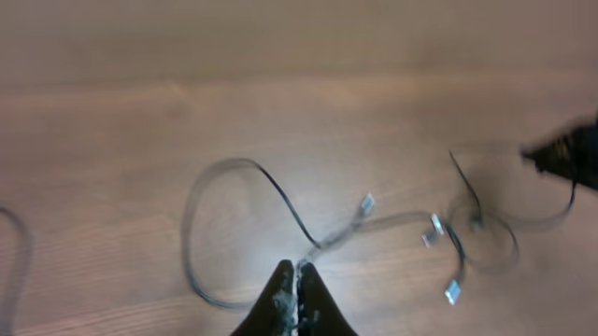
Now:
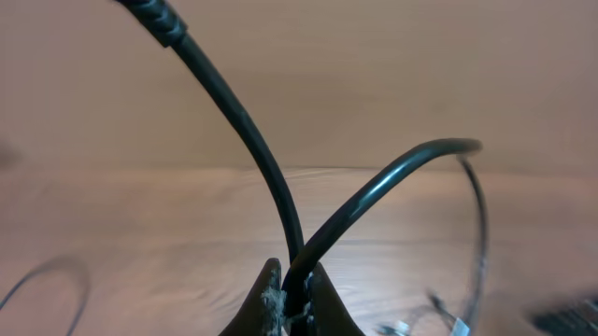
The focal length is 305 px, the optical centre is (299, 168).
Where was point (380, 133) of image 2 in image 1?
[333, 21]
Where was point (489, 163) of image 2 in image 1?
[439, 50]
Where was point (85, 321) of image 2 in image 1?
[28, 279]
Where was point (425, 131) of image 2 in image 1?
[379, 14]
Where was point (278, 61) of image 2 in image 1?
out of view
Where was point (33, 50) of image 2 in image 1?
out of view
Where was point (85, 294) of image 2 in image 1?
[19, 251]
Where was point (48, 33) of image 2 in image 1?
out of view
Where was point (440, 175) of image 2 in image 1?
[393, 70]
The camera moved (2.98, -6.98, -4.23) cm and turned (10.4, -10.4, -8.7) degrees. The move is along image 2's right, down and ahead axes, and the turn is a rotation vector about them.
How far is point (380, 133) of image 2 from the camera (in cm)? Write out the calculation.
Match in image 1: (333, 21)
Lens distortion: small
With the camera's turn undone = (333, 21) rotated by (-10.4, 10.4, 8.7) degrees = (404, 90)
Disparity in y = 90 − 133 = -43 px
Pixels from centre = 90 − 168 = -78 px
Depth = (focal length × move down − pixels from centre × move ahead) / disparity = (305 × (-6.98) − (-78) × (-4.23)) / (-43) = (-2128.9 − 329.94) / (-43) = -2458.84 / (-43) = 57.2 cm
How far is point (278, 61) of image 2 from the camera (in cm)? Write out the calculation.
Match in image 1: out of view, so can't triangulate
Depth by eye ≈ 44.2 cm
